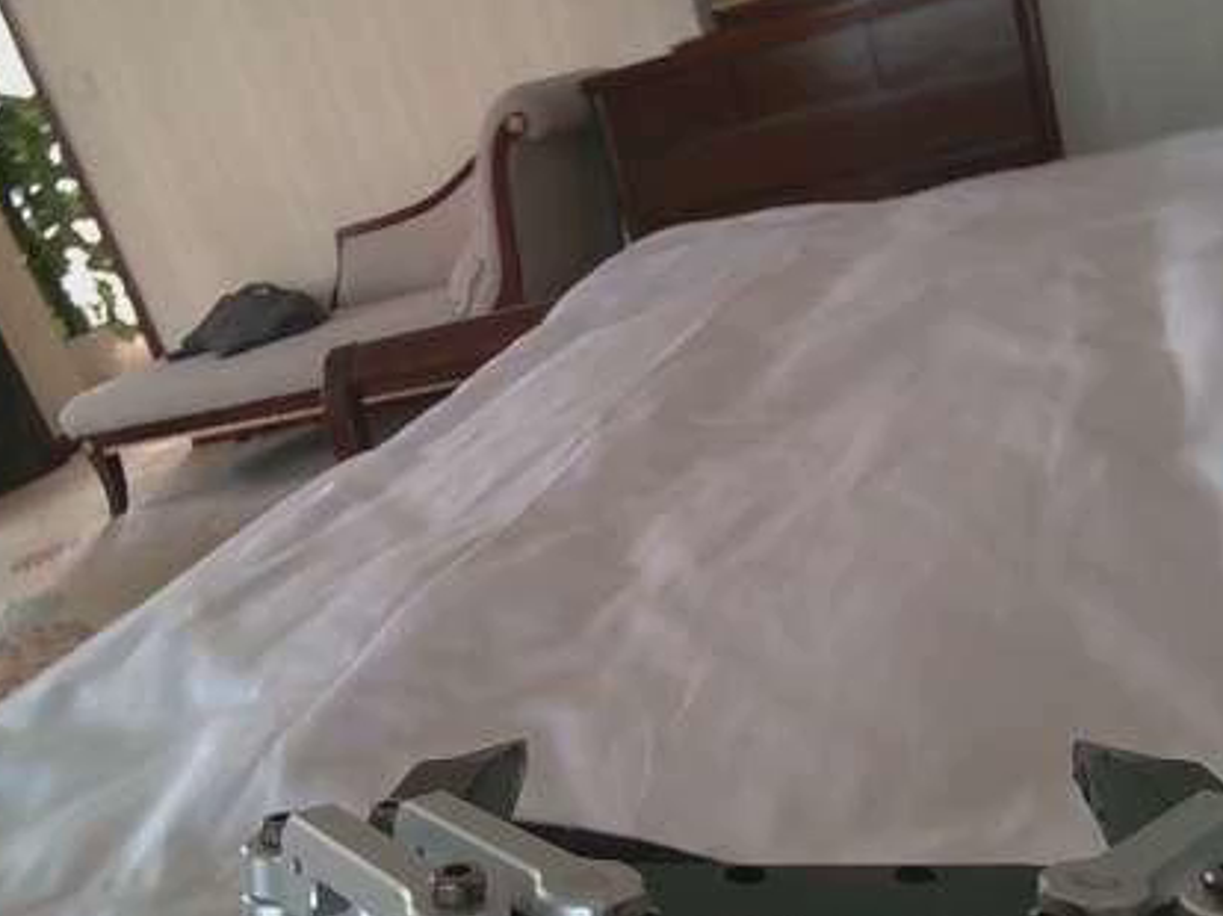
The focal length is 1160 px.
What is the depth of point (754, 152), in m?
2.959
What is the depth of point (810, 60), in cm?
284.1
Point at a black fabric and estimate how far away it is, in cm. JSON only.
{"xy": [258, 314], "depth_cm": 355.1}
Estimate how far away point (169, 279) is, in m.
4.105
